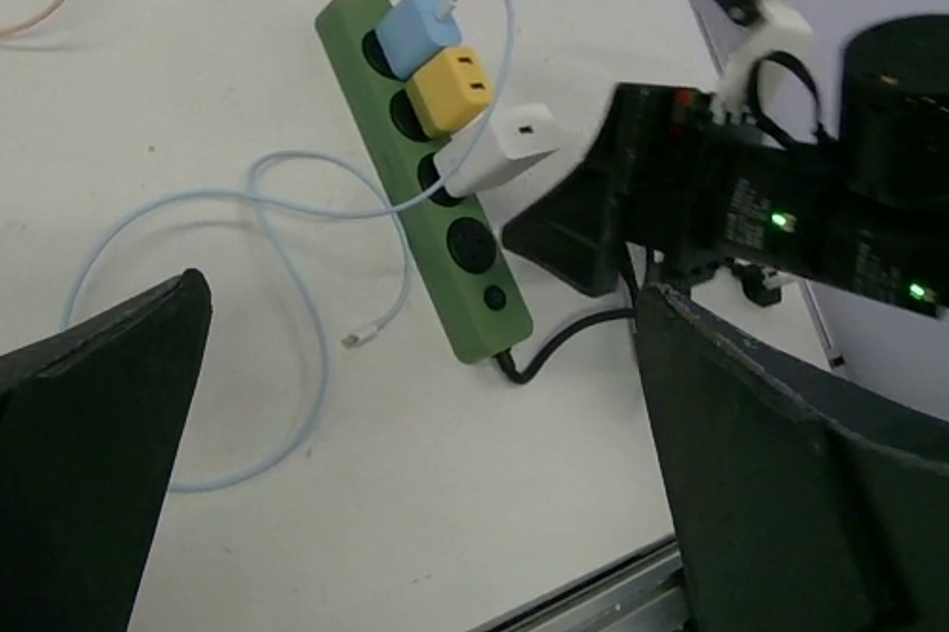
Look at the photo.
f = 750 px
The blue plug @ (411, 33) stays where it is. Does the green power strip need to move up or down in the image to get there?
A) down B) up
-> B
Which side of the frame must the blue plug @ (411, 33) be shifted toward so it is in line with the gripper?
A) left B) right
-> B
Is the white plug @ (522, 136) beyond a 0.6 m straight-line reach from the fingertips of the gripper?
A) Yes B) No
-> B
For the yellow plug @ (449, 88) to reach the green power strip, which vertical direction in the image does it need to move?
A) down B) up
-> A
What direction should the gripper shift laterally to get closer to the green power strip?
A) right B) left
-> A
